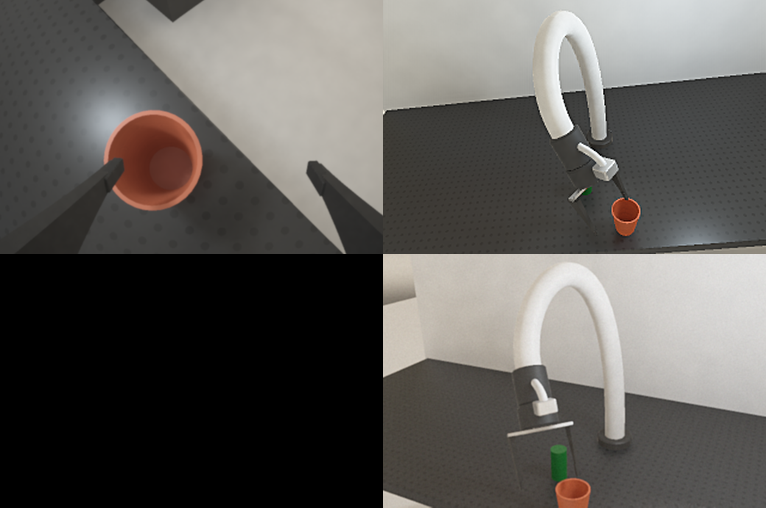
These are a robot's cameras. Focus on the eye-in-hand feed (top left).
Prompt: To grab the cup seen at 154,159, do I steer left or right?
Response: left

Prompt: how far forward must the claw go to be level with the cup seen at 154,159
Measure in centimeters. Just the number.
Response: 8.6

